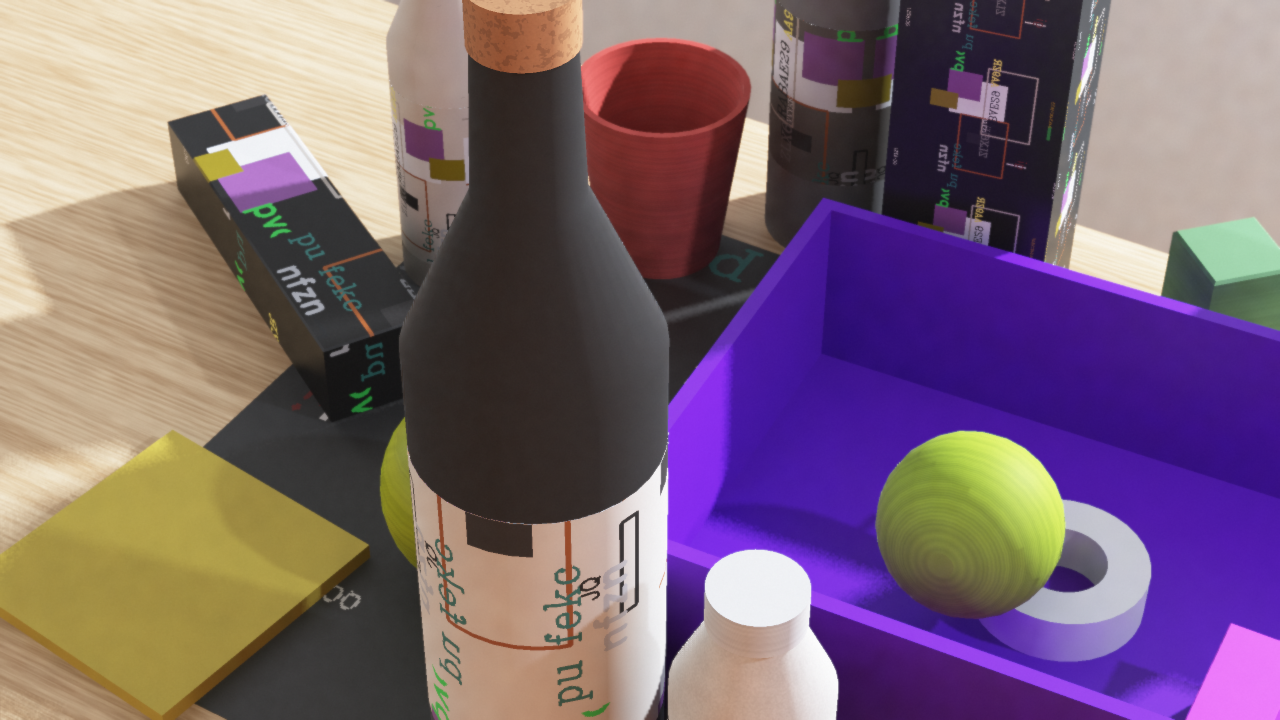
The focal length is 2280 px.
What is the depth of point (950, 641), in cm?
70.4
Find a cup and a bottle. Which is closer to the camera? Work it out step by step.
Cup: at (664, 171), depth ≈ 91.6 cm
Bottle: at (536, 409), depth ≈ 61.2 cm
Depths: 61.2 < 91.6
Answer: bottle
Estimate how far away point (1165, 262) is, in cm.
97.2
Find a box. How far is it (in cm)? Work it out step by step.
Location: (296, 251)
Endpoints: (242, 287), (355, 213)
Size in the image = √((355 − 242)² + (287 − 213)²) = 135 px
True size ≈ 5.7 cm
Distance = focal length × true size / size in the image = 2280 × 5.7 / 135 = 96.3 cm
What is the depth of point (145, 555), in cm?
82.8
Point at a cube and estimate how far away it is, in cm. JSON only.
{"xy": [1226, 271], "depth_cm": 90.8}
